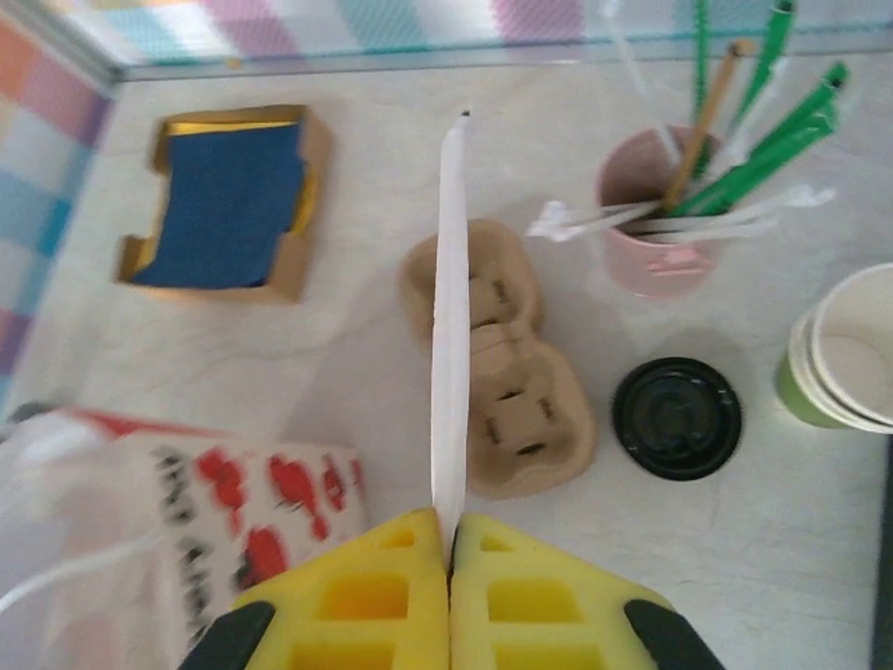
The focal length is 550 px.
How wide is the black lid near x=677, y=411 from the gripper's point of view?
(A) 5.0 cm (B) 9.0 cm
B
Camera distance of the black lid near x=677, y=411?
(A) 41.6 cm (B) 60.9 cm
A
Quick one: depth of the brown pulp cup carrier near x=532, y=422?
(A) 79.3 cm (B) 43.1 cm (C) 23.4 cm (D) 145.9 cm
B
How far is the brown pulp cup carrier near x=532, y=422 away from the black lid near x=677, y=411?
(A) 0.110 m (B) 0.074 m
A
